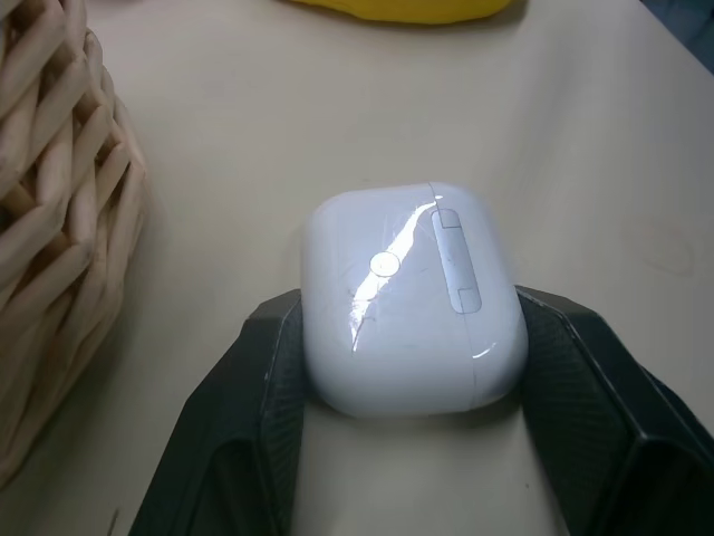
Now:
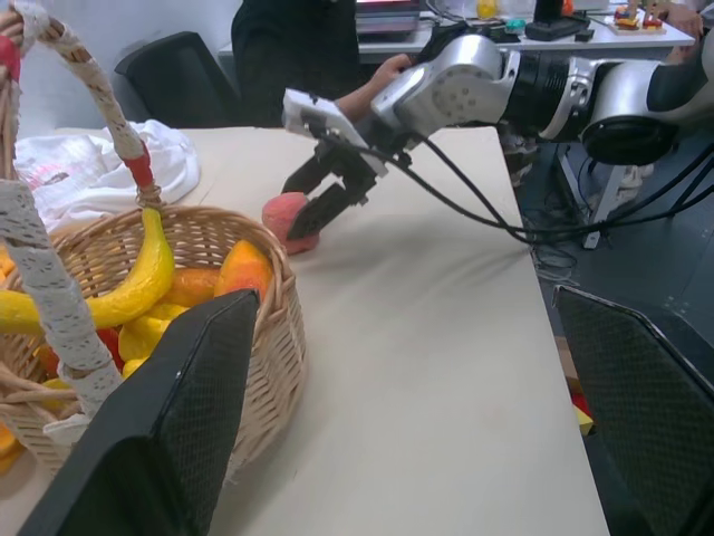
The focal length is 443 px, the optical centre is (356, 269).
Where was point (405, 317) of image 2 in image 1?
[362, 100]
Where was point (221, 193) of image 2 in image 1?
out of view
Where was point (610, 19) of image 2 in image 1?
out of view
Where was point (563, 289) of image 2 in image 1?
on the gripper
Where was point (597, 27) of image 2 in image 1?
out of view
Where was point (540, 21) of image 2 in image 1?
out of view
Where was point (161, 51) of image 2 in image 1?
out of view
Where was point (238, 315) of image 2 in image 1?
on the gripper
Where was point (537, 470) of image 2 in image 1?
out of view
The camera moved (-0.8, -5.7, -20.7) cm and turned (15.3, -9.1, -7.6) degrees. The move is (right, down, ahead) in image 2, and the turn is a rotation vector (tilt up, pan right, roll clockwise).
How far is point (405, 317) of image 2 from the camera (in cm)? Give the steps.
Same point in image 1: (362, 100)
Lens distortion: small
Without the rotation = (362, 100) rotated by (-15.3, 9.1, 7.6) degrees = (445, 231)
Shift in y = 231 - 317 = -86 px
Pixels from centre = 231 - 269 = -38 px
Depth = (focal length * move down - pixels from centre * move ahead) / shift = (443 * (-5.7) - (-38) * (-20.7)) / (-86) = (-2525.1 - 786.6) / (-86) = -3311.7 / (-86) = 38.5 cm
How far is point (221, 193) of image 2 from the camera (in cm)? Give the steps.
Same point in image 1: out of view, so can't triangulate
Depth ~ 58.3 cm
